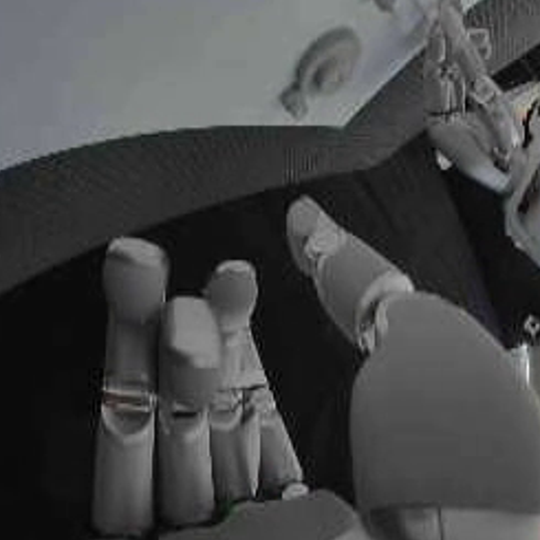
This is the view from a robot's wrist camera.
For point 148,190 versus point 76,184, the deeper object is point 148,190.
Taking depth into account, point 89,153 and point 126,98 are 44 mm apart.
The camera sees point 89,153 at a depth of 176 mm.
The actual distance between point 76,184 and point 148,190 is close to 77 mm.
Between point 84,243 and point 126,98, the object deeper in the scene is point 84,243.
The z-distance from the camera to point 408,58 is 298 mm.
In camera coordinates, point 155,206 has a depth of 287 mm.
